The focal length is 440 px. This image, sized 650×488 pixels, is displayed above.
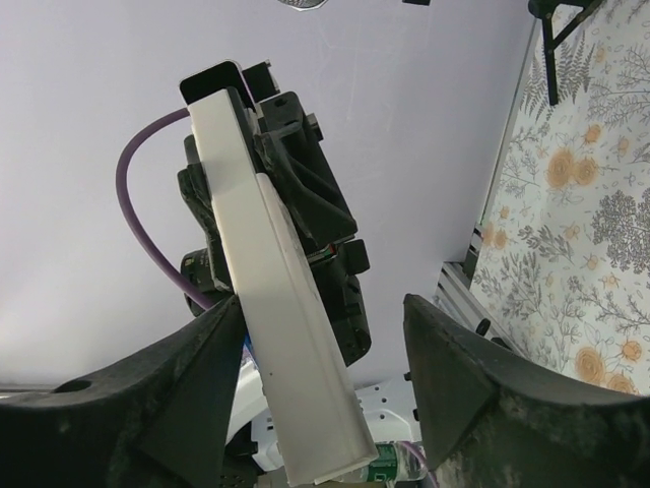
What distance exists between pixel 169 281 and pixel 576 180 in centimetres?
61.3

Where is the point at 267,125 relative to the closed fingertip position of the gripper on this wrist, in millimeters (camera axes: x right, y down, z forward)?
(-31, -85, 95)

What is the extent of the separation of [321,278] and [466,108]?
0.493m

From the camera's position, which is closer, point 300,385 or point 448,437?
point 448,437

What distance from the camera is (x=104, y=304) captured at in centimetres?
74.4

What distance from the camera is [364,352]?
0.368m

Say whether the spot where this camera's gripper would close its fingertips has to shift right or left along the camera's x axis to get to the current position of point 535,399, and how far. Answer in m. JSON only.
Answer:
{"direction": "right", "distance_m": 0.029}

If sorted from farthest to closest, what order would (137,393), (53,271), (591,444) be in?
(53,271), (137,393), (591,444)

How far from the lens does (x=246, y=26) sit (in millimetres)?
599

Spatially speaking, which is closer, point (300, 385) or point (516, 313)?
point (300, 385)

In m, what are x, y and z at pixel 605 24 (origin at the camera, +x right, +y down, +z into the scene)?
(0.289, -0.225, 0.448)

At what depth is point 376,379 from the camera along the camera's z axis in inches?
35.32

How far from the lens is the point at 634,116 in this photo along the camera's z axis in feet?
1.337

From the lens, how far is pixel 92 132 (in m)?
0.629

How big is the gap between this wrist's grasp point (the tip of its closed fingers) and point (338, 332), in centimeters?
19.5

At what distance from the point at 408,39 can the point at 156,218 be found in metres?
0.466

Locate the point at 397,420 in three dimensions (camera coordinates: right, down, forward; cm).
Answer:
(7.9, 19.3, 47.7)

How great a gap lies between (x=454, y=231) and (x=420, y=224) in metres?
0.065

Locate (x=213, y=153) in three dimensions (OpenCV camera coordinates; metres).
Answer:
(-0.043, -0.035, 0.168)

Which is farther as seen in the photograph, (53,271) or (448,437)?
(53,271)

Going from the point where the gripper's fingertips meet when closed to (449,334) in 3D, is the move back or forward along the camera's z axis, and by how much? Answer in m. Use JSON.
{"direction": "back", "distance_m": 0.047}

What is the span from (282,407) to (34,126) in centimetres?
66.7

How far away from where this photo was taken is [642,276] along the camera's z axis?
0.388 metres

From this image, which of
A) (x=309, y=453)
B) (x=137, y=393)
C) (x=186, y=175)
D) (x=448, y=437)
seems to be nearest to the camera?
(x=137, y=393)

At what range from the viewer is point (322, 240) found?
0.698 ft

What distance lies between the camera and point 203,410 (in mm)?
98

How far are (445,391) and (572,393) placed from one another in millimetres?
35
